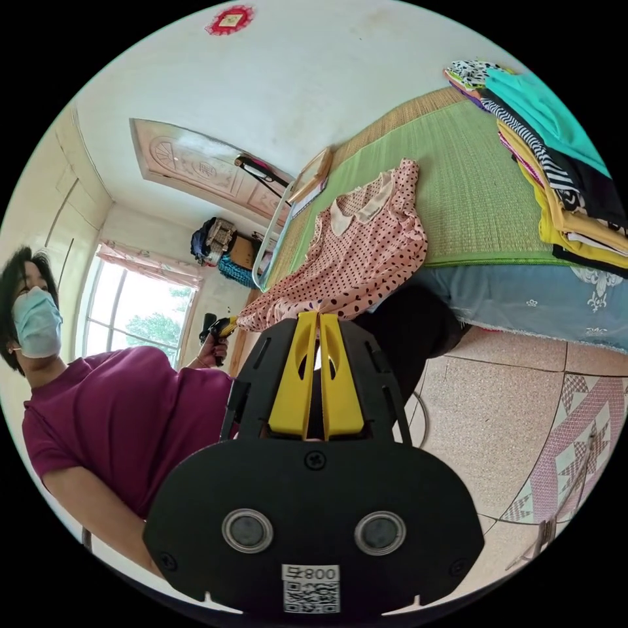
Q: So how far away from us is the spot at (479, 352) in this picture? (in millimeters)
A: ~596 mm.
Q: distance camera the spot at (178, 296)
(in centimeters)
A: ~258.7 cm.
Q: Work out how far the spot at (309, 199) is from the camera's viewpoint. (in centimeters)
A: ~97.1 cm.
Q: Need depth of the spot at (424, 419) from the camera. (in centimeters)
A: ~70.6 cm.
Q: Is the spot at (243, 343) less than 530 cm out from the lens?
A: Yes.
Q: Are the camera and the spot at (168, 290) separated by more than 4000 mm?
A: No.
